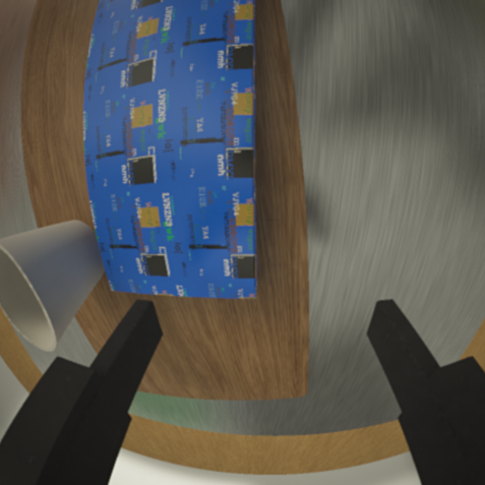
Closer to the jaws, the box @ (x=173, y=145) or is it the cup @ (x=51, y=276)? Return JSON.
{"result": "box"}
Tell the distance of the fingers tips to point (x=344, y=189). Give it in millimetres. Return JSON.
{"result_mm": 98}
What's the along-axis gap between the gripper tips and point (x=360, y=312), in millimetres? Return JSON.
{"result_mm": 65}
what is distance of point (x=299, y=302) to the camera
Give it in millimetres. Return JSON.
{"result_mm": 173}
For alignment with point (x=360, y=312), is a rightward move of the end effector required? Return JSON.
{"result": true}
How far sideways must you move the gripper to be aligned with point (x=299, y=302), in millimetres? Return JSON. Use signs: + is right.
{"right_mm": 27}
